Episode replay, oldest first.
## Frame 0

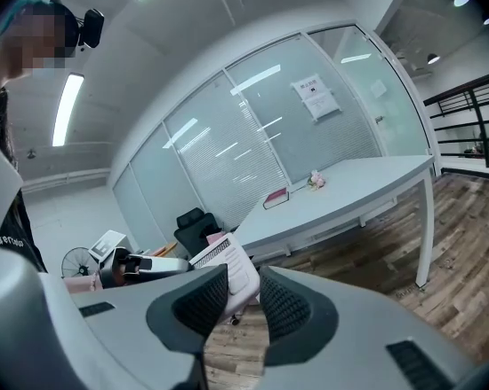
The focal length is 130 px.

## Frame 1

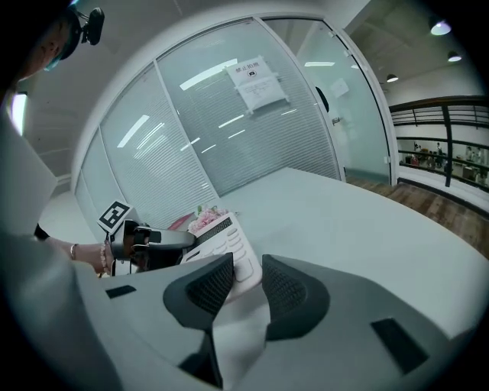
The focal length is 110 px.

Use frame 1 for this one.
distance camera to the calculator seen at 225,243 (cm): 16
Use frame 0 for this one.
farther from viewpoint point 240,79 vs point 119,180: point 119,180
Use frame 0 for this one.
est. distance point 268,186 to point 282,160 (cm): 33
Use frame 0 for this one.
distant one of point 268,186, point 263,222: point 268,186
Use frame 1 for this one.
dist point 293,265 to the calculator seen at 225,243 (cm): 11
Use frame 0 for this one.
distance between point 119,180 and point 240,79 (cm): 299
